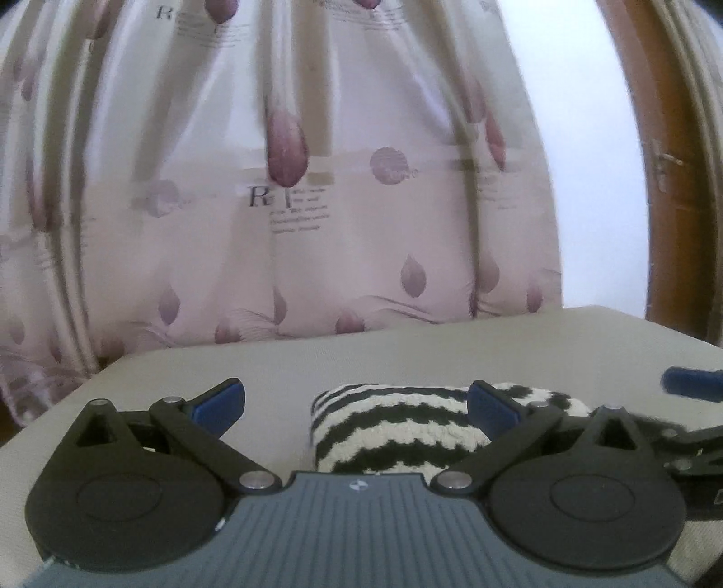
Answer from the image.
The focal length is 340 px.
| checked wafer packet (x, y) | no checked wafer packet visible |
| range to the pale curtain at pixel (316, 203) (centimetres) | 58.1 |
